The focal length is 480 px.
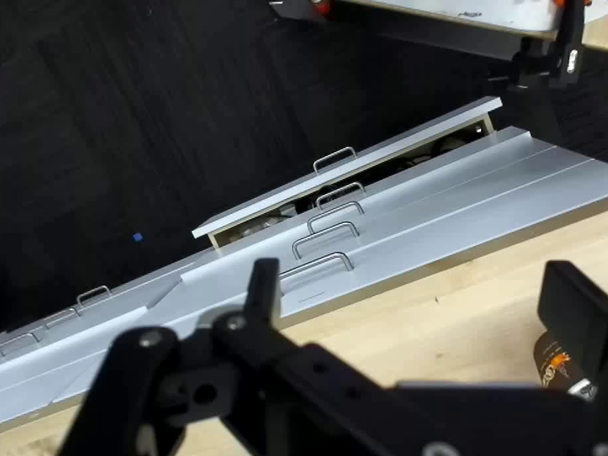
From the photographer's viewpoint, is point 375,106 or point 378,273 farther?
point 375,106

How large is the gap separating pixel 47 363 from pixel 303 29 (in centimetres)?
96.5

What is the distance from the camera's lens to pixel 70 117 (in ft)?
4.74

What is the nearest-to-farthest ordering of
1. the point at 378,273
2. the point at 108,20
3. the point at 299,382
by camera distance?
the point at 299,382, the point at 378,273, the point at 108,20

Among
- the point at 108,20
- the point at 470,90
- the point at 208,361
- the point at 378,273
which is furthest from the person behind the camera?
the point at 108,20

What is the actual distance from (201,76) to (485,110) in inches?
29.86

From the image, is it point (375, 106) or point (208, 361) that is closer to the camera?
point (208, 361)

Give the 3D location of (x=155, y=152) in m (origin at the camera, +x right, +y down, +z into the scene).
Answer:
(-0.431, -0.219, 1.430)

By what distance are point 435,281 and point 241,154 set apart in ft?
3.25

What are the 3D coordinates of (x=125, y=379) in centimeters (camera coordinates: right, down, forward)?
(-3.5, 2.9, 9.5)

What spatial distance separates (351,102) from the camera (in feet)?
4.25

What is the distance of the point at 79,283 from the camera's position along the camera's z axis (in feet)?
5.23

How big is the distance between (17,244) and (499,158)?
4.861ft

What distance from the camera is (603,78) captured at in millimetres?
1190

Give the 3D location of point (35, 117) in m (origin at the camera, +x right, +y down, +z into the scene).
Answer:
(-0.791, -0.327, 1.463)

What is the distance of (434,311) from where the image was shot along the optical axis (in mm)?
491

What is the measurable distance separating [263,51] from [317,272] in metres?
0.84

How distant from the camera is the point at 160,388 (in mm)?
98

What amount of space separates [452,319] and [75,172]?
1332 mm

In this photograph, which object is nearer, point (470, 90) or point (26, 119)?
point (470, 90)

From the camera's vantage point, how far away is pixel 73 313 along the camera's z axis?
48.08 inches

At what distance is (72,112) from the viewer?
4.722ft

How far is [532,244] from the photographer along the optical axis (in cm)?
45.7
